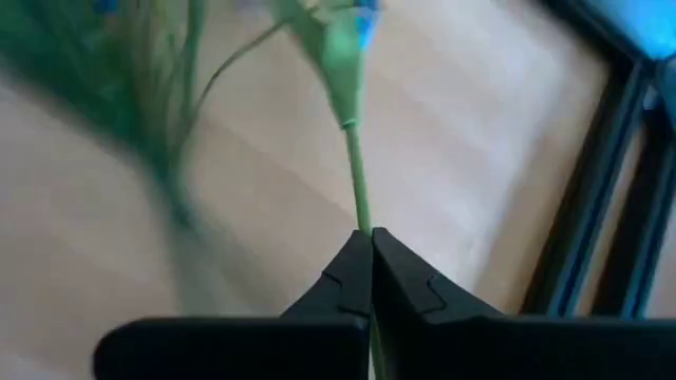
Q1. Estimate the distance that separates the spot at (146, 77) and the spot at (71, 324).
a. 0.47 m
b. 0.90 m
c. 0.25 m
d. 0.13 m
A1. d.

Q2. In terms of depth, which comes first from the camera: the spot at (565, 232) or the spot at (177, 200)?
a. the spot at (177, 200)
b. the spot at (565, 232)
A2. a.

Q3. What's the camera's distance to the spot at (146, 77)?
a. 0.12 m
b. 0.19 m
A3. b.

